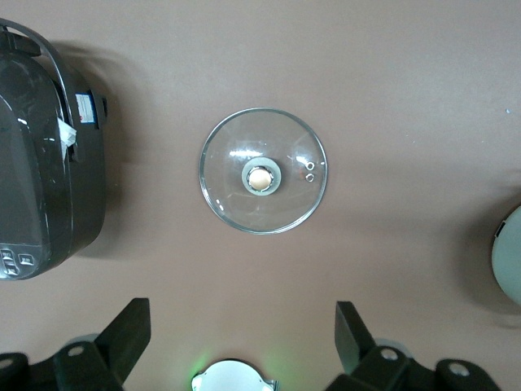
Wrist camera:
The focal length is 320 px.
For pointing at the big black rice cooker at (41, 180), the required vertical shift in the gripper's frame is up.
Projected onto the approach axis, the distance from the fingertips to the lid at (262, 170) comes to 37.9 centimetres.
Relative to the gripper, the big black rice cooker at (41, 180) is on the left.
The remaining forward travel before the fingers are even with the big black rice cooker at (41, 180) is 27.2 centimetres.
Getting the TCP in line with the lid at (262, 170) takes 0.9 centimetres to the right and 7.7 centimetres up.
